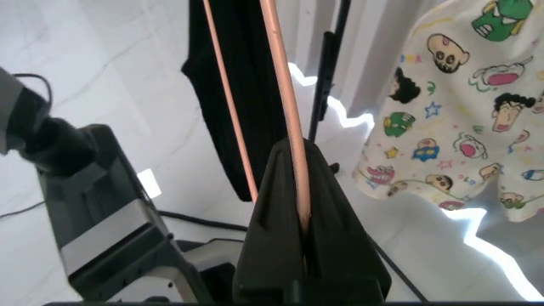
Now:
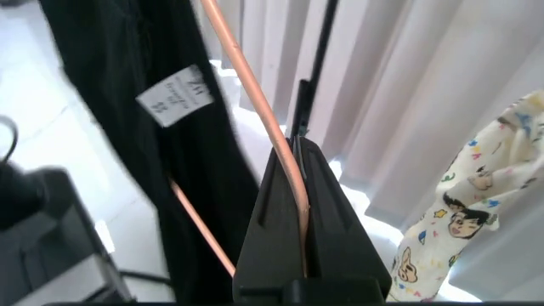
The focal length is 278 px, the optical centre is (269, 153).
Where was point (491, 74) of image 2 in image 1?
out of view
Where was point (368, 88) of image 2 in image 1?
[405, 35]
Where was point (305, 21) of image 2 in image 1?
out of view
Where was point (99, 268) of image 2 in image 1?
[142, 210]
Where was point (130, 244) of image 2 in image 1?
[172, 189]
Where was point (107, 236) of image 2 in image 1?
[152, 182]
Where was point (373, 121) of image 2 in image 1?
hidden
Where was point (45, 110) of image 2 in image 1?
[90, 66]
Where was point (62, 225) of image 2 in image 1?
[110, 174]
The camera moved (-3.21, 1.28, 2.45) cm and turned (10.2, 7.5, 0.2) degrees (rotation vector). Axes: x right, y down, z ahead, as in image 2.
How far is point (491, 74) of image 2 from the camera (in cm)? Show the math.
In image 1: out of view, so can't triangulate
Depth by eye ≈ 70.9 cm
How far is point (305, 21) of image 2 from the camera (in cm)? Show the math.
In image 1: out of view, so can't triangulate
Depth by eye ≈ 109.4 cm
